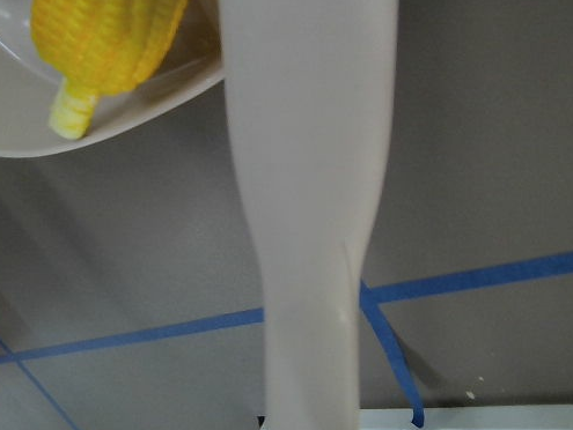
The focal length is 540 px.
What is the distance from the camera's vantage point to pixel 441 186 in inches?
8.77

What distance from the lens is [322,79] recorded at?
0.346 feet

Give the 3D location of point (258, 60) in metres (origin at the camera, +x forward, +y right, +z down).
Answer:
(0.107, -0.006, -0.031)

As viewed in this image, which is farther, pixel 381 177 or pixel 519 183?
pixel 519 183

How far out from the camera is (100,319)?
1.315 feet

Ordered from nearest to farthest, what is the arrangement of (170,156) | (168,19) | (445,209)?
(168,19) → (445,209) → (170,156)

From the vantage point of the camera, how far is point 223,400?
39.1 centimetres

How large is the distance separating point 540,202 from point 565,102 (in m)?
0.042

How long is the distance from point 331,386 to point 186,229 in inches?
8.04

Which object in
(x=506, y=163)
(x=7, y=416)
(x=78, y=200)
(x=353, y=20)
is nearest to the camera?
(x=353, y=20)

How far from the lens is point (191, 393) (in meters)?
0.405

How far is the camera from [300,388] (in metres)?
0.111

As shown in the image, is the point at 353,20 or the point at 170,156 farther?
the point at 170,156

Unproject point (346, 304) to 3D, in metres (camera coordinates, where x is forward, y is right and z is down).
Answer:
(0.112, 0.012, 0.019)

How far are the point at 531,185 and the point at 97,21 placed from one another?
0.168m

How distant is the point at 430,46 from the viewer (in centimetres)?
19.3

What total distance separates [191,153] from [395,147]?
0.104 metres

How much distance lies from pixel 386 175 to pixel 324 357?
0.133 meters

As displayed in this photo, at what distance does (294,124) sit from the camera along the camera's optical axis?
107 millimetres

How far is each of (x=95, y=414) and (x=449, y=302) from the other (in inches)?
15.15

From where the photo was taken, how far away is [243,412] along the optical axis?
0.387 m

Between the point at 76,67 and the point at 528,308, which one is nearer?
the point at 76,67

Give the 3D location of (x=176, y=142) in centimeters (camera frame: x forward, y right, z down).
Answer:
(26.9, -5.6, -3.7)
